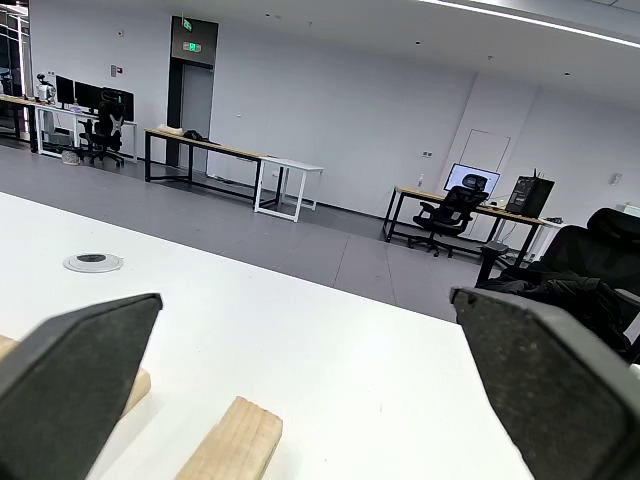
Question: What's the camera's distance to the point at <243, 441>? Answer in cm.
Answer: I'd estimate 17.6 cm.

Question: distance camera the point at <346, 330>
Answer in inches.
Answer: It's roughly 14.2 in from the lens.

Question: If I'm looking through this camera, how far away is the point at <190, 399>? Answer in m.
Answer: I'd say 0.230 m.

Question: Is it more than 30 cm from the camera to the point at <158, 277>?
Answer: Yes.

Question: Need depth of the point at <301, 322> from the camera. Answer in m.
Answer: Somewhere near 0.358 m.

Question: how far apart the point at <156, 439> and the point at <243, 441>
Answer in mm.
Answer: Roughly 66 mm.

